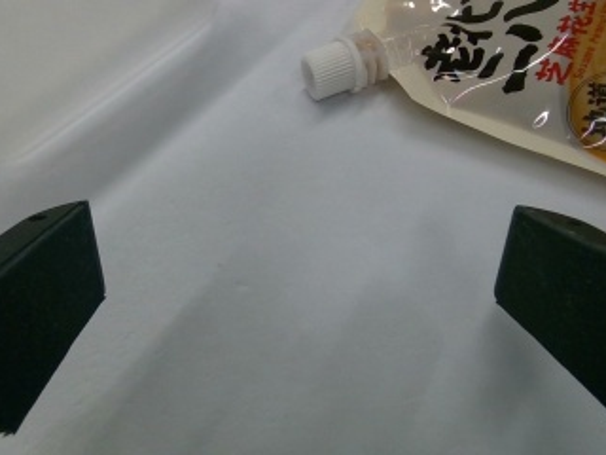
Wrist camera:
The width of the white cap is 2.0 cm.
